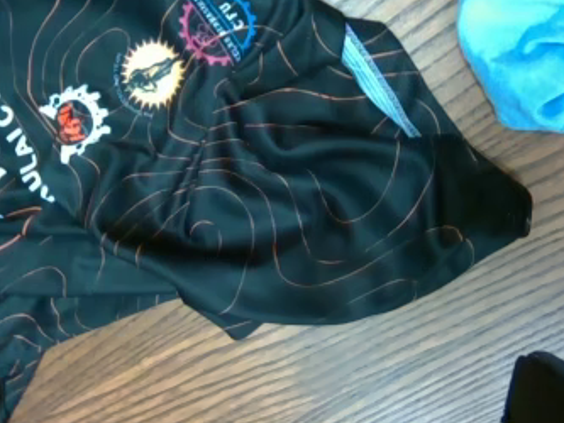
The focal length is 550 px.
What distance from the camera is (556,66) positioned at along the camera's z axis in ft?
0.800

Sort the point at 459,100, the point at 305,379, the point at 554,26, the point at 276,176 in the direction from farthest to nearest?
1. the point at 305,379
2. the point at 276,176
3. the point at 459,100
4. the point at 554,26

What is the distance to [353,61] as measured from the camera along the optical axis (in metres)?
0.281

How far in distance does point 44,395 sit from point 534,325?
12.00 inches

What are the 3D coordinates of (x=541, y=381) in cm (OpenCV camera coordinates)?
(4.1, 2.7, 9.0)

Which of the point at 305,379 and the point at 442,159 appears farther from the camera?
the point at 305,379

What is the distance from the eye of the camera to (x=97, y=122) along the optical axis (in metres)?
0.319

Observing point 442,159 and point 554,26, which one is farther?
point 442,159

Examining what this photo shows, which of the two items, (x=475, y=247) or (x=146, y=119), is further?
(x=146, y=119)

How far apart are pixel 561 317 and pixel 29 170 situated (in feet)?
1.018

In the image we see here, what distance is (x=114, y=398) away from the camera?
0.355 m

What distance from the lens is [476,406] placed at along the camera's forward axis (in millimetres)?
306

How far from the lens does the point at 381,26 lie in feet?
0.904

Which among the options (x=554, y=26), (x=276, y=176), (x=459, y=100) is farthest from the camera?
(x=276, y=176)

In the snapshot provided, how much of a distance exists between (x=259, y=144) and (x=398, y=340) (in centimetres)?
13.1

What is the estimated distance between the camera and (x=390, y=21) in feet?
0.906

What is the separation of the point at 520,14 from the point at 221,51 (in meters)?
0.148

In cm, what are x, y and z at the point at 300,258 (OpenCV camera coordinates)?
(0.9, 2.4, 29.4)

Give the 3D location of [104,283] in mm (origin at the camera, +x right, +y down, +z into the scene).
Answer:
(-106, 43, 325)

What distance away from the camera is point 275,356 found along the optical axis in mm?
326

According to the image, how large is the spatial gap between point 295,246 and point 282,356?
73 mm

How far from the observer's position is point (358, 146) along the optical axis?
0.288m

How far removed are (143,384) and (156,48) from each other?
0.681ft
